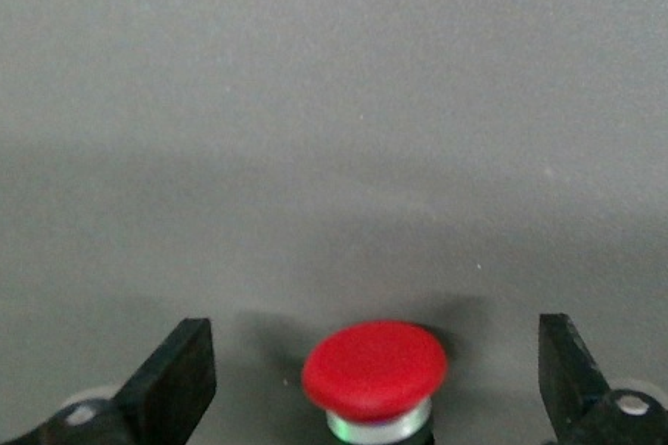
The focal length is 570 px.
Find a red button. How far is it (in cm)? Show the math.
Position in the image: (372, 372)
Edge pixels: (303, 372), (446, 372)
Size in the image = 446 - 303 = 143 px
Actual size ~ 3.8 cm
Depth = focal length * actual size / size in the image = 570 * 3.8 / 143 = 15.1 cm
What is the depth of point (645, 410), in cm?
10.3
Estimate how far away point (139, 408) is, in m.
0.114
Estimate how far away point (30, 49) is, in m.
0.163
